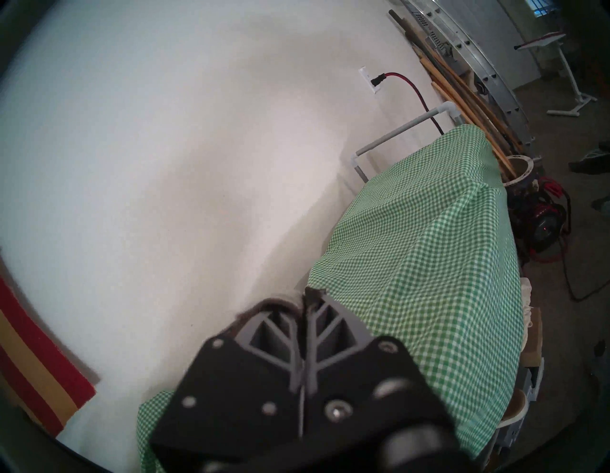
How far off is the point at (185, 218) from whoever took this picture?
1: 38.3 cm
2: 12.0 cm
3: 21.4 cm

1: 38.3 cm

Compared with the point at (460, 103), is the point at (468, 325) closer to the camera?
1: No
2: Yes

2: Yes

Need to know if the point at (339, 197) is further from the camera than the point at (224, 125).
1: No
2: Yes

2: Yes

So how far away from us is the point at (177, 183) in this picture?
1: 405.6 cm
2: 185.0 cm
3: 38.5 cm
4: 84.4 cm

3: 38.5 cm

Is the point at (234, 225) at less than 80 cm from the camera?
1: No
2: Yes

2: Yes

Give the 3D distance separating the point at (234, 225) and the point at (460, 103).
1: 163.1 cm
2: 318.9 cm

1: 163.1 cm

